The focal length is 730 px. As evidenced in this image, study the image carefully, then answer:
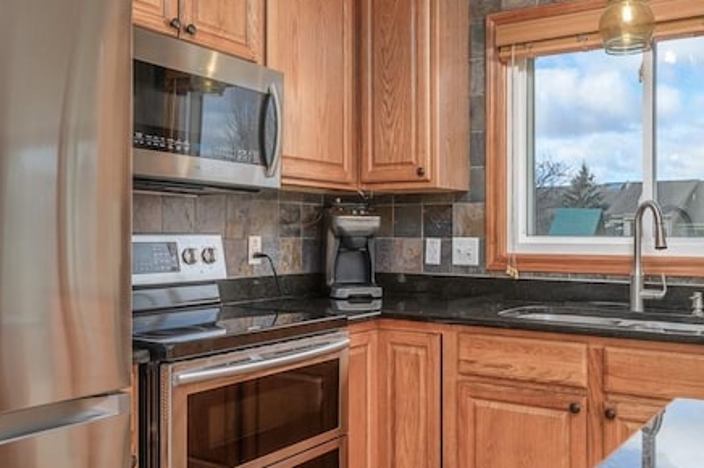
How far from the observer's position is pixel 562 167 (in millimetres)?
3024

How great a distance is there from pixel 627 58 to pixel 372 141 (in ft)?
3.40

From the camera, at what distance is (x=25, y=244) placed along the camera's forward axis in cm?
129

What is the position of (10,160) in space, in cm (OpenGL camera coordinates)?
(-60, 13, -127)

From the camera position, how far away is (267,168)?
7.81 ft

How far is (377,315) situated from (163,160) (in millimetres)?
942

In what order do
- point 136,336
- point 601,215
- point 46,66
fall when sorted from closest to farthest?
point 46,66 → point 136,336 → point 601,215

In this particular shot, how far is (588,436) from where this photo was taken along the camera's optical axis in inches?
88.2

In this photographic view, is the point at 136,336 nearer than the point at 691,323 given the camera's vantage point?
Yes

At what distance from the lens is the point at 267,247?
2.92 metres

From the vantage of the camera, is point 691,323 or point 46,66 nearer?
point 46,66

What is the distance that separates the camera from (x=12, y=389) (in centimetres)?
128

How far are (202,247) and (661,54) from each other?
186 centimetres

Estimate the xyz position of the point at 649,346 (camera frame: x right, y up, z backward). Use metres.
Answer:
(0.88, -0.33, -2.14)

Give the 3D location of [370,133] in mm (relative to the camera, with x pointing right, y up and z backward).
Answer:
(75, 408, -2972)

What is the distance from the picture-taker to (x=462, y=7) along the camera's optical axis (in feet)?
10.1

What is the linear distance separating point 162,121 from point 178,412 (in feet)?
2.63

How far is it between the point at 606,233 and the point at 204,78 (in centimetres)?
169

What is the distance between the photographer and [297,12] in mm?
2694

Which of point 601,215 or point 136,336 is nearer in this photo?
point 136,336

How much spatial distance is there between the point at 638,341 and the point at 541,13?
1.44m

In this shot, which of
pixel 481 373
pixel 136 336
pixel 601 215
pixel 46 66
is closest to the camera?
pixel 46 66

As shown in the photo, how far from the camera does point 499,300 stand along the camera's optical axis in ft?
9.68
